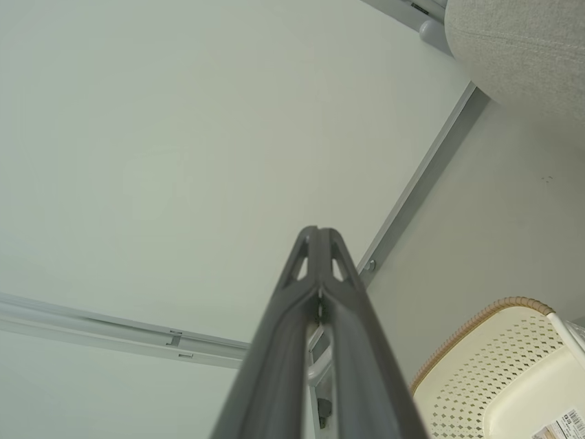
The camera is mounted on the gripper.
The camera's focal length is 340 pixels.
Checking: how far is the basket at pixel (528, 381) from my camera right now? 44.3 cm.
camera distance: the spot at (470, 411) less than the spot at (444, 135)? Yes.
Give me the range from the camera to the spot at (432, 4). 57.2 cm.
camera to the spot at (307, 126) distance pls 68.6 cm.
Estimate the camera's range to the spot at (494, 334). 41.1 cm.
Which is more close to camera, the spot at (40, 387) or the spot at (123, 319)? The spot at (40, 387).
